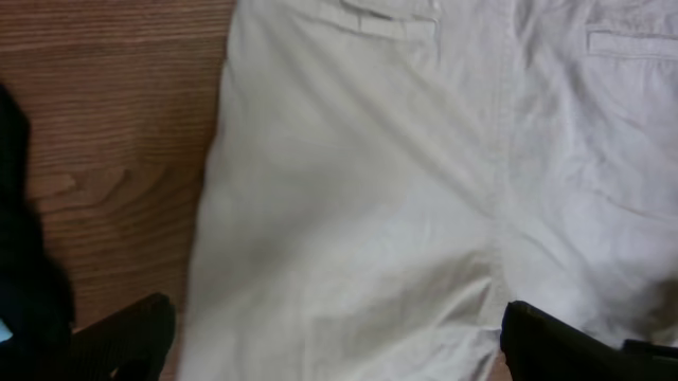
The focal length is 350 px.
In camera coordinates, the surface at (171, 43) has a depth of 24.9 cm.
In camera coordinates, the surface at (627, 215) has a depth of 34.0 cm.
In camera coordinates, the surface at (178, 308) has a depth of 28.6 cm.
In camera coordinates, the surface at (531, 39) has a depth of 29.1 cm.
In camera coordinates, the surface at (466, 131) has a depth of 29.7 cm.
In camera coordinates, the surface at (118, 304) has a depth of 27.8 cm.
